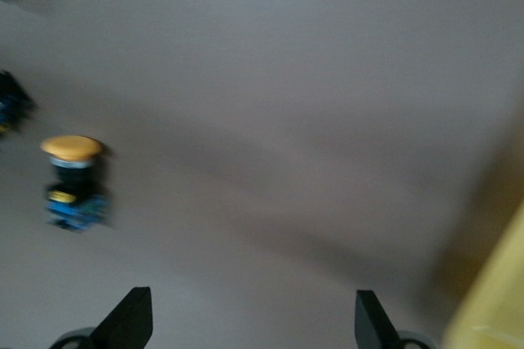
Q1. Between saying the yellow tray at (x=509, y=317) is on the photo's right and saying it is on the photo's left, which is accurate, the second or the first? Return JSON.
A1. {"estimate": "the first"}

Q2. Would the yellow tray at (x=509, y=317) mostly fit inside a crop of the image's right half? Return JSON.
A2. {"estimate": "yes"}

